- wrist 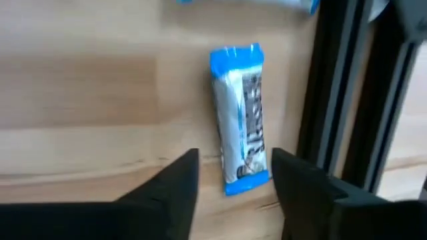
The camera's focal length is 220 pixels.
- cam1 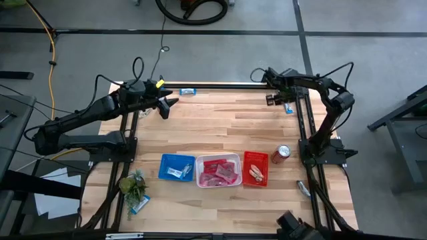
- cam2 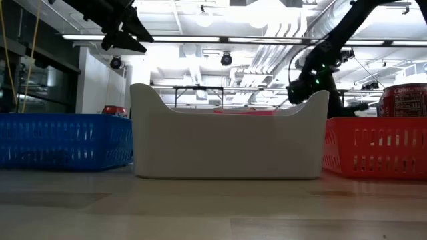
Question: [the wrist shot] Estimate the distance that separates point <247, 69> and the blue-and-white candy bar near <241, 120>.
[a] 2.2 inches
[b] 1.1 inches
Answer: [b]

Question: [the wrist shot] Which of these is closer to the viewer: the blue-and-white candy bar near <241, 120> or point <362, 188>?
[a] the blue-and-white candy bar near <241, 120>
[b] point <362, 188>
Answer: [a]

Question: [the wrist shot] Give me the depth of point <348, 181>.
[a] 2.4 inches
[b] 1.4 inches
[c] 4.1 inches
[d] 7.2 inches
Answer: [d]

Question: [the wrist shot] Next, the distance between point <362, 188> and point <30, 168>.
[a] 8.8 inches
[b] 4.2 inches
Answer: [a]

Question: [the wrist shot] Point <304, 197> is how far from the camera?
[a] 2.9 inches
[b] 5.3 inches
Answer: [a]

